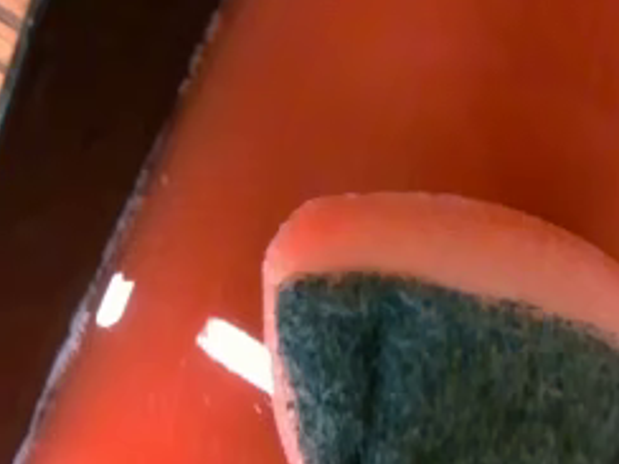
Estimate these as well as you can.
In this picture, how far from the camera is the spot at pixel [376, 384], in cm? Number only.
7.9
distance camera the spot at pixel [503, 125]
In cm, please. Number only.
12.2
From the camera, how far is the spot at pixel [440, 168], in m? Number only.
0.127
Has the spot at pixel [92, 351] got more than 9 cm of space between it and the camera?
yes
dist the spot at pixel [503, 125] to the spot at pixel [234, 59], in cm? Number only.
4.3
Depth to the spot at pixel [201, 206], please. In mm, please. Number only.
142
